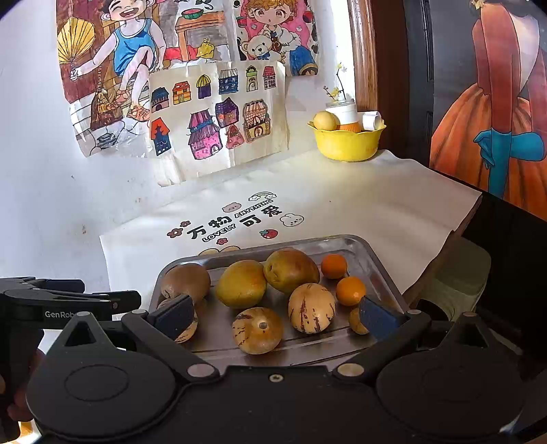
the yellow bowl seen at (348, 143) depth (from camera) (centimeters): 59
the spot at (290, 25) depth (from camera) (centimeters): 51
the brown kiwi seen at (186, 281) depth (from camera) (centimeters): 29
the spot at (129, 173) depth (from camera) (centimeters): 47
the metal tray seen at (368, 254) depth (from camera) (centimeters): 34
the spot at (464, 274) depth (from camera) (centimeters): 60
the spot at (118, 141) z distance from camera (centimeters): 43
